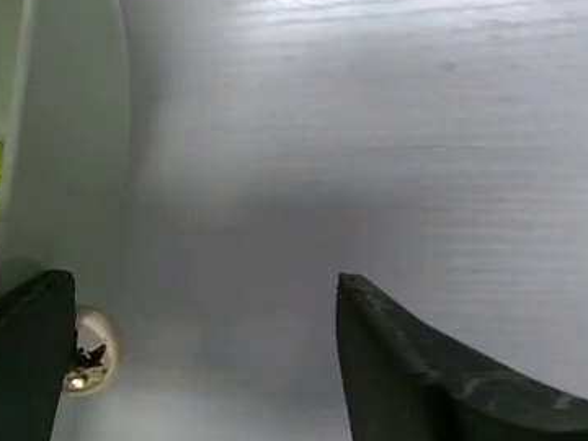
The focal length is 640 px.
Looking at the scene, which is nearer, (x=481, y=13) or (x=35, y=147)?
(x=35, y=147)

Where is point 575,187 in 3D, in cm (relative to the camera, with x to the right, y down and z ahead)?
(8.1, -1.0, 19.5)

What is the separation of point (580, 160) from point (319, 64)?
0.08m

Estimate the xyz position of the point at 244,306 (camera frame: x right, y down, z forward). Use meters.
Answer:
(-0.017, 0.029, 0.218)

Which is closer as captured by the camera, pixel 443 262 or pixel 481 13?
pixel 481 13

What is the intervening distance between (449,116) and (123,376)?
145 millimetres

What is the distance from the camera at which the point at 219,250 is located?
213mm

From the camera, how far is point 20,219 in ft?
0.42

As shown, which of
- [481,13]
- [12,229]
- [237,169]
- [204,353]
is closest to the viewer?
[12,229]

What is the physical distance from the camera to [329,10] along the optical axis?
187mm

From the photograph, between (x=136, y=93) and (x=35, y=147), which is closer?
(x=35, y=147)

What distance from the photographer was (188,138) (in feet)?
0.67

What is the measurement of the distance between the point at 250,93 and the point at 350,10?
38mm

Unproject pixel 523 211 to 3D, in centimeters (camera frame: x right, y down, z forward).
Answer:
(6.8, -0.3, 19.9)

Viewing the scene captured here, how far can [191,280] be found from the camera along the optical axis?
0.22 meters

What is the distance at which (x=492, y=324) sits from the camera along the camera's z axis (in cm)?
21.0

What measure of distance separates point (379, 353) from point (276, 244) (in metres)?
0.11

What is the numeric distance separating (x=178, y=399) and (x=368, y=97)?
127 millimetres

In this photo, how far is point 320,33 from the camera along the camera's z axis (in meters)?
0.19

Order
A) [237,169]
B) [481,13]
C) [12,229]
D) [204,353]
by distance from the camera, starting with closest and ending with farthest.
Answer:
1. [12,229]
2. [481,13]
3. [237,169]
4. [204,353]

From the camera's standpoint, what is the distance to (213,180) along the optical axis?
0.21m

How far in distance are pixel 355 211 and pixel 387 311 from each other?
0.290ft

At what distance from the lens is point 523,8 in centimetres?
18.2
